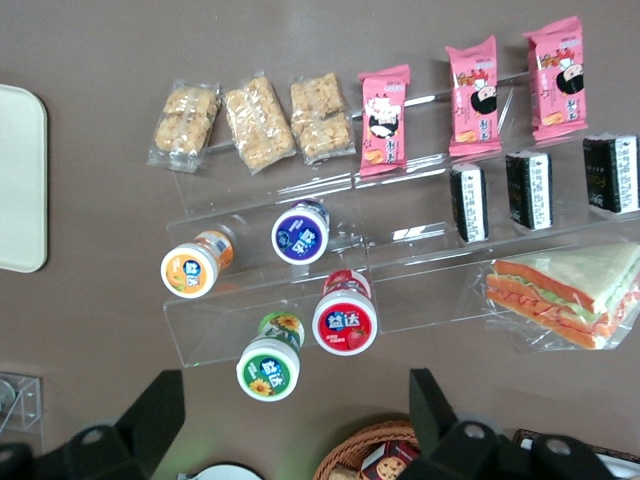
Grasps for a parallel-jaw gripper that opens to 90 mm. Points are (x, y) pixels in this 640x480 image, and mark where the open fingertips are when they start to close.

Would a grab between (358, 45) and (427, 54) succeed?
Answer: No

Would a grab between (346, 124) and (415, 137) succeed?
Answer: Yes

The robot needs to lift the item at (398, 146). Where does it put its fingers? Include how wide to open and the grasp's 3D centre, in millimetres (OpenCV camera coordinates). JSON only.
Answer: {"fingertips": [[354, 128], [409, 127]], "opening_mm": 67, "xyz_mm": [70, -138, 471]}

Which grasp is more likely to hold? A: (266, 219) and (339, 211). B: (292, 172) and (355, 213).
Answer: A

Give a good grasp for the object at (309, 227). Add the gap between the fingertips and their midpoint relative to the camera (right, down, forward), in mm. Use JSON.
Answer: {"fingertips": [[271, 213], [334, 248]], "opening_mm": 75, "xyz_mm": [-22, -10, 400]}

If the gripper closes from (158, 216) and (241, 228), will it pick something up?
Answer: No

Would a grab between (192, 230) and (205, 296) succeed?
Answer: Yes

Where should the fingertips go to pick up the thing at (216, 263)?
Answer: [[175, 236], [221, 291]]

